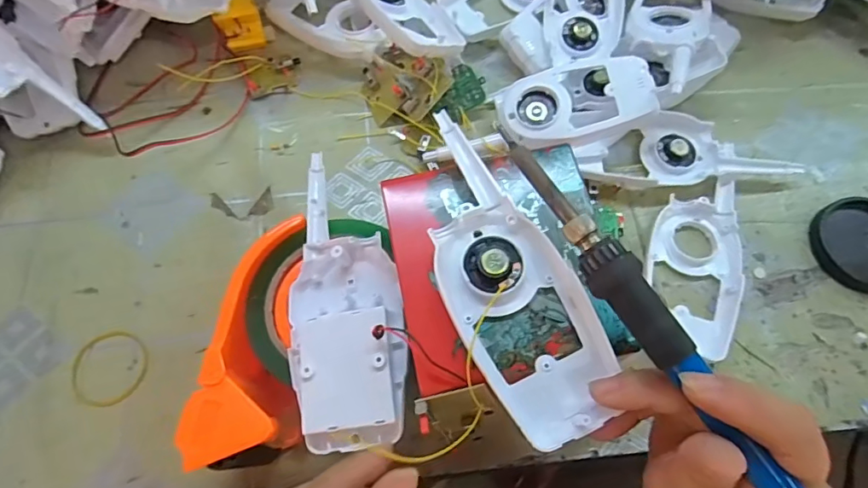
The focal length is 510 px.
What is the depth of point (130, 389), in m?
0.329
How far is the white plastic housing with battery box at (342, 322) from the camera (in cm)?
27.2
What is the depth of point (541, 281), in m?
0.235
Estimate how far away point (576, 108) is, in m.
0.351
